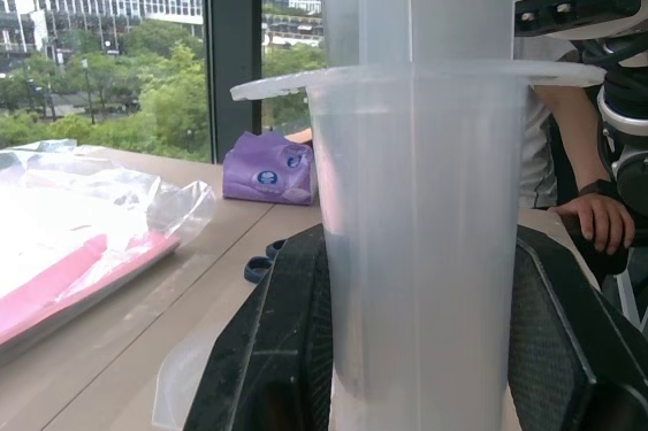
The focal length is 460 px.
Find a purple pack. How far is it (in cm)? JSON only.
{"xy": [267, 168], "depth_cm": 56.6}
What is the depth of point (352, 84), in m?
0.068
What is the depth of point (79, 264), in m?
0.372
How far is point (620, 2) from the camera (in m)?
0.124
